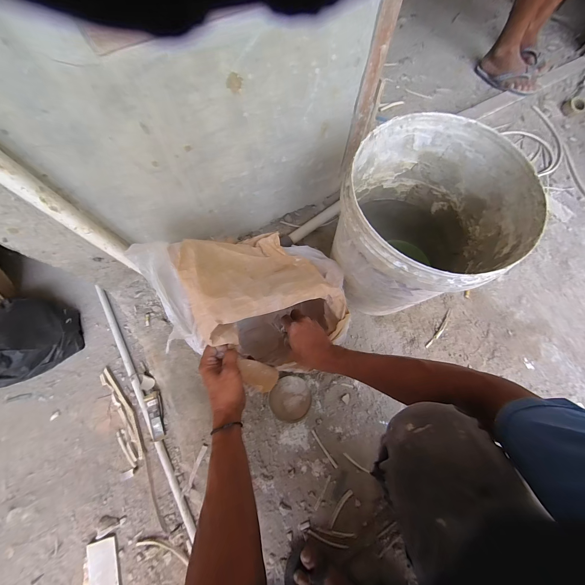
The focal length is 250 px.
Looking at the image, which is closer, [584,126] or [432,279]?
[432,279]

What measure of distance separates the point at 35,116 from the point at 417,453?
0.595 m

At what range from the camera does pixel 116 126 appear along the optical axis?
1.199 ft

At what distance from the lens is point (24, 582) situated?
550 millimetres

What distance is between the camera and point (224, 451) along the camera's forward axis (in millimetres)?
359

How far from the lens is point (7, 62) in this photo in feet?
0.875

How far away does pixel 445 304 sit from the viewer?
2.408 ft

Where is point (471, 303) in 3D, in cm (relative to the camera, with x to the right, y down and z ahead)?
(52.2, 3.3, 73.3)

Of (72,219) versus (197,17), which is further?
(72,219)

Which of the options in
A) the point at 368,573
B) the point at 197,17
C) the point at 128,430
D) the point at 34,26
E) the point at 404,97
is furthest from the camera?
the point at 404,97

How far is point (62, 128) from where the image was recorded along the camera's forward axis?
1.103 feet

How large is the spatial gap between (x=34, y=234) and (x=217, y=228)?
1.159ft

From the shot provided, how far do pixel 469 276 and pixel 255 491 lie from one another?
62.6cm

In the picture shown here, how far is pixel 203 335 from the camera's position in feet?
1.419

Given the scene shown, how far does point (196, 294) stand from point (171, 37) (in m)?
0.340

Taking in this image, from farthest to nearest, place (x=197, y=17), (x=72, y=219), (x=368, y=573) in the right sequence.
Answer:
(x=368, y=573) → (x=72, y=219) → (x=197, y=17)

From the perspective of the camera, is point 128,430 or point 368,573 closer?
point 368,573

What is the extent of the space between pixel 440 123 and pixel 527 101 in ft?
2.837

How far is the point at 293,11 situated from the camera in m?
0.354

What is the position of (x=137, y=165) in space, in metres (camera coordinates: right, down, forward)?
(-0.264, -0.215, 0.427)

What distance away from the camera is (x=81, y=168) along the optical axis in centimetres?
38.7

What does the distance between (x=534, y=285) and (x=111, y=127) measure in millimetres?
1094

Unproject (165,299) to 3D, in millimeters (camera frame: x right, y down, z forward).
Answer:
(-210, 11, 415)
